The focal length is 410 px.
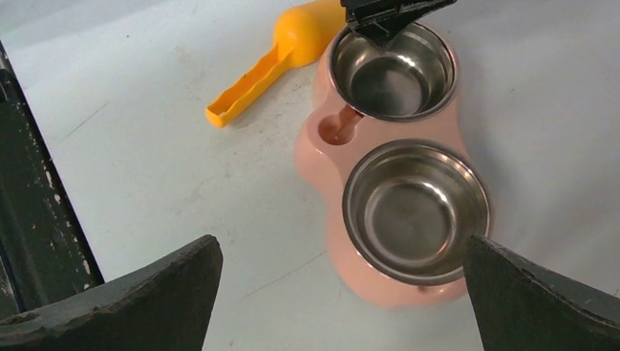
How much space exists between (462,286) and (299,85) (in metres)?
0.271

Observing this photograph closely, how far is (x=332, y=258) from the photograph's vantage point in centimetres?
38.0

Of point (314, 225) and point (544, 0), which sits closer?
point (314, 225)

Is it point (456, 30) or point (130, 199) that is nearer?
point (130, 199)

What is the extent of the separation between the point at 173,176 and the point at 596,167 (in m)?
0.442

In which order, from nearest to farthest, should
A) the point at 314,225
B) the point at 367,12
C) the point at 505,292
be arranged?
the point at 505,292, the point at 367,12, the point at 314,225

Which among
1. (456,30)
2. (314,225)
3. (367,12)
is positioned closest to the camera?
(367,12)

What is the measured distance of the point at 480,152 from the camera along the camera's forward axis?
42.6cm

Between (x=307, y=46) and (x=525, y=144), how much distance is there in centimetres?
26.1

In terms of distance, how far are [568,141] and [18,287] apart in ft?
1.835

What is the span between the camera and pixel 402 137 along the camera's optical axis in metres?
0.376

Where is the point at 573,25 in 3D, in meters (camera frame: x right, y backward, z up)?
(0.333, -0.500, 0.190)

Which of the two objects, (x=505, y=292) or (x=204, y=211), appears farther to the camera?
(x=204, y=211)

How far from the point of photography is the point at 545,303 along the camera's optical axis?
0.277 ft

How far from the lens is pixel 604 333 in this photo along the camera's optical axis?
2.52 inches

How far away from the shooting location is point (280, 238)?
0.391 m

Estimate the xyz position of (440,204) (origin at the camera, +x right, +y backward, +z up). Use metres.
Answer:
(0.123, -0.379, -0.027)

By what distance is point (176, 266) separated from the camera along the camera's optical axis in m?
0.116

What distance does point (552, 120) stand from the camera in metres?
0.442

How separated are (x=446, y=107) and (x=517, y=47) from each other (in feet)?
0.587

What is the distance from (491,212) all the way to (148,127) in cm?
34.8

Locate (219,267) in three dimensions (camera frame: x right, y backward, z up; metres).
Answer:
(-0.034, -0.155, -0.034)

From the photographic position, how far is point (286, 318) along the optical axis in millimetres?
361
